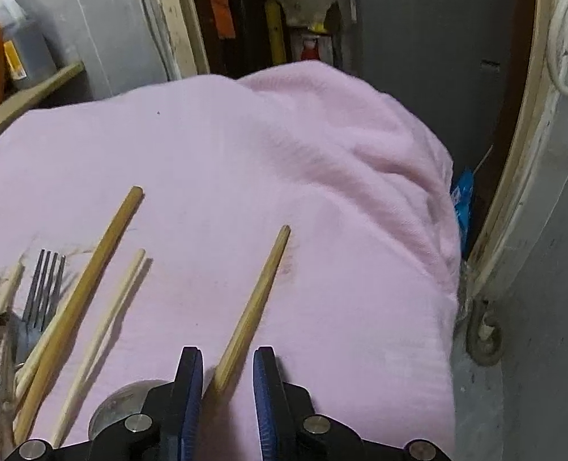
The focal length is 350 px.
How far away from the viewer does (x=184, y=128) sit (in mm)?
252

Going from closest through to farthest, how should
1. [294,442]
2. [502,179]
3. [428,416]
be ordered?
1. [294,442]
2. [428,416]
3. [502,179]

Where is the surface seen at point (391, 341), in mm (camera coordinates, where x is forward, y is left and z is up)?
(128, -44, -42)

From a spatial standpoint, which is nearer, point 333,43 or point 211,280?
point 211,280

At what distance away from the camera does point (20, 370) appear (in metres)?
0.12

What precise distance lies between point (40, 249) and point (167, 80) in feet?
1.81

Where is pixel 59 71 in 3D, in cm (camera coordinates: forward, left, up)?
(57.3, 45.5, 35.9)

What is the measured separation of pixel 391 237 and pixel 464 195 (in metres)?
0.94

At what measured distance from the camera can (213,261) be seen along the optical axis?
6.51 inches

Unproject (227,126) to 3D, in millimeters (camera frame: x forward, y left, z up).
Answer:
(240, 38, 75)

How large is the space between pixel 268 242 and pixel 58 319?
0.12 meters

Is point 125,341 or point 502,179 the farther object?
point 502,179

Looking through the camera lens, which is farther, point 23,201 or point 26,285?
point 23,201

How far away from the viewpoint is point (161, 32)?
556 millimetres

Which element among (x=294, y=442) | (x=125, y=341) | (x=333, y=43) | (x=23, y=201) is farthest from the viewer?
(x=333, y=43)

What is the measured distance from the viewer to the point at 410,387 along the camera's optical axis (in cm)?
11.5

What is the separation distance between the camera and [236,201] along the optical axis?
0.635 ft

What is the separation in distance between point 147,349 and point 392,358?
0.10 m

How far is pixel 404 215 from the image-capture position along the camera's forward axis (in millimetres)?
163

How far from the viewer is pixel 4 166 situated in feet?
0.90

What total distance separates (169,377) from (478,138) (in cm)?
113.4

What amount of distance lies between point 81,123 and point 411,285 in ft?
1.08

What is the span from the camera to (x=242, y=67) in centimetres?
128.0
